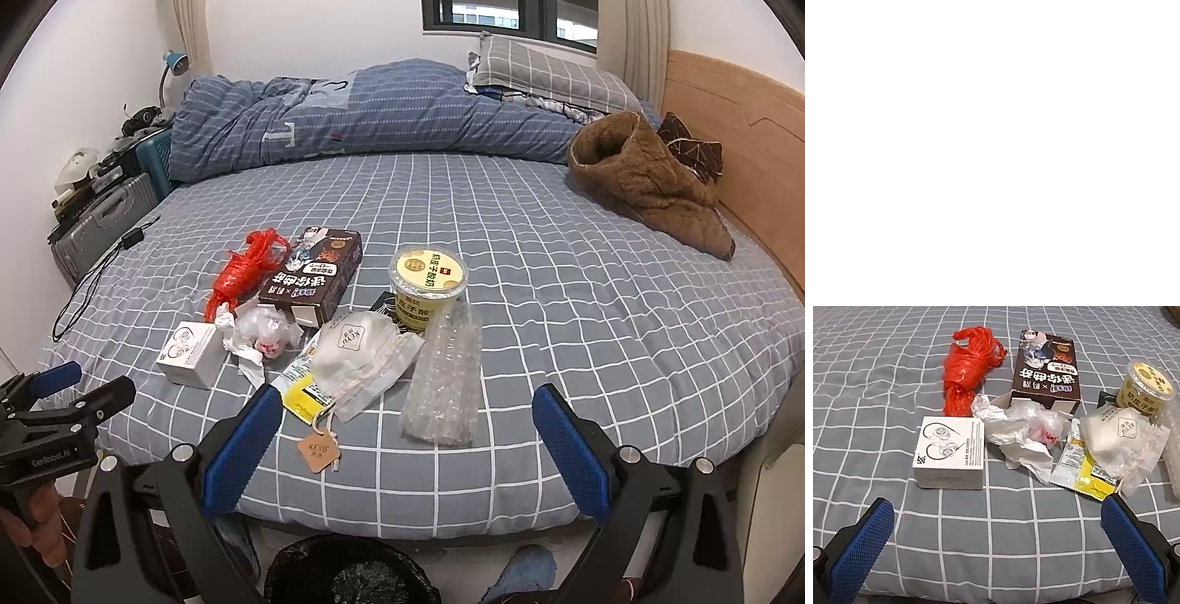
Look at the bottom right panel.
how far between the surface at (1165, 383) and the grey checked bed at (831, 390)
Roughly 0.530 meters.
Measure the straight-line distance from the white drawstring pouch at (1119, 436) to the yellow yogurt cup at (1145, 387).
Roughly 0.089 meters.
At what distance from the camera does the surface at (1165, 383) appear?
Roughly 0.312 meters.
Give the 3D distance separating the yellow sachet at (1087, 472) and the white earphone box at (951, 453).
Roughly 0.152 meters.
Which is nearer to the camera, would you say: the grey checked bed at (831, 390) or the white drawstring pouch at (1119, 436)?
The white drawstring pouch.
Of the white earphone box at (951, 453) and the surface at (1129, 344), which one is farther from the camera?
The surface at (1129, 344).
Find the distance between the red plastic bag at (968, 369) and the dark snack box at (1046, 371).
Roughly 0.108 meters.
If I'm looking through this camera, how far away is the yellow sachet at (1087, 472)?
Roughly 0.280 meters.
